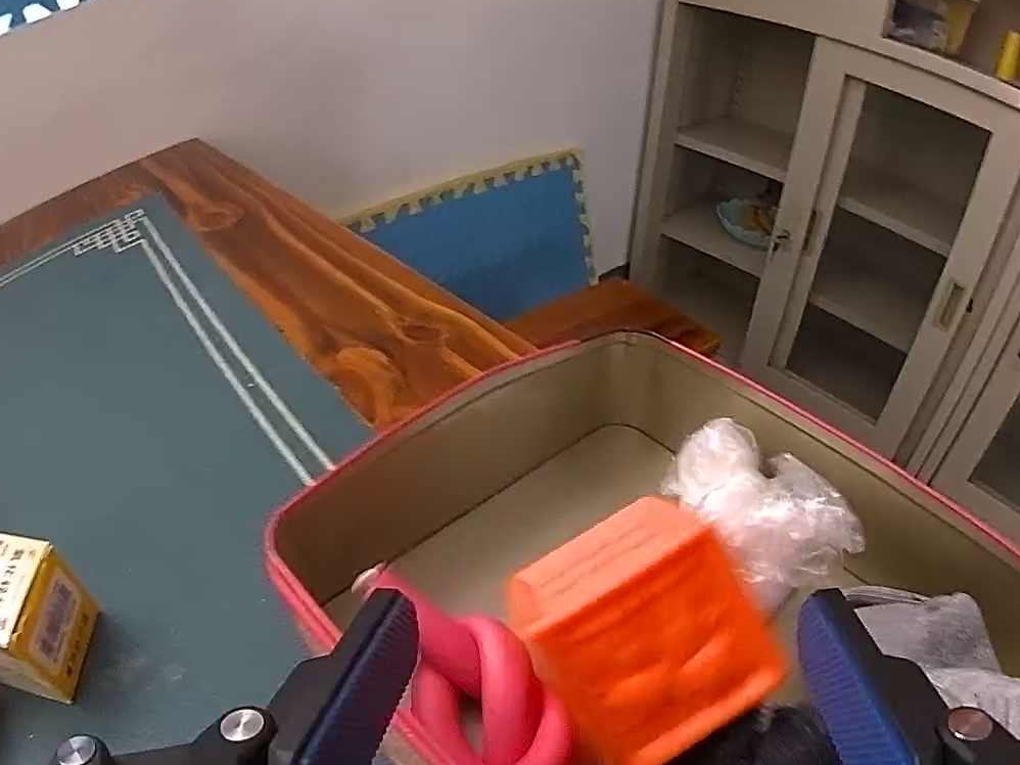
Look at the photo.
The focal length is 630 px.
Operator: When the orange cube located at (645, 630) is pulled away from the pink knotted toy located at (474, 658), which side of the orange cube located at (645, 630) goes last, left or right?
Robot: left
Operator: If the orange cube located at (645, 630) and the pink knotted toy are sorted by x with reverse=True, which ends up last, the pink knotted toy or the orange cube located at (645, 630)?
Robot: the pink knotted toy
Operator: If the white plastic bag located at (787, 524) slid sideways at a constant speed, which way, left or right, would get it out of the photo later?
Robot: left
